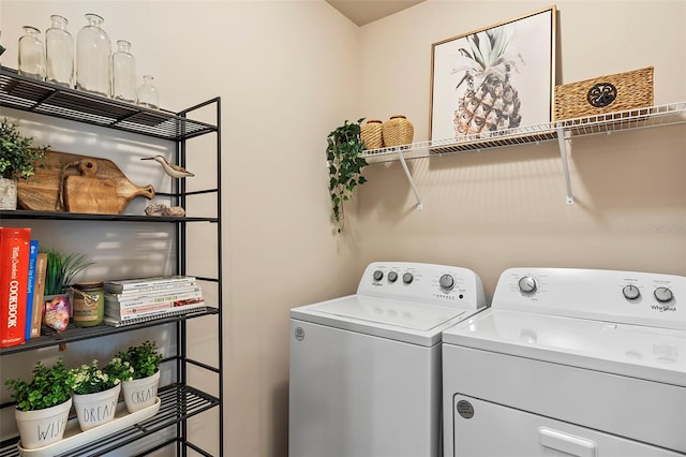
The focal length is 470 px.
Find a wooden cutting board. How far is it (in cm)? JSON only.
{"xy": [64, 173], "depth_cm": 119.0}
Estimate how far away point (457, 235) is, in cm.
200.9
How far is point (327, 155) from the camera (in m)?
2.137
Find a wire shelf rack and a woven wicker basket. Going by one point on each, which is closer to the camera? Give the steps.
Wire shelf rack: pixel (539, 134), depth ~ 170.8 cm
Woven wicker basket: pixel (605, 94), depth ~ 149.1 cm
Depths: 149.1 < 170.8
Closer: woven wicker basket
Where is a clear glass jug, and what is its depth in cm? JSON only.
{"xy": [93, 57], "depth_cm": 118.9}
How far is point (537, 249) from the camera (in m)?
1.800
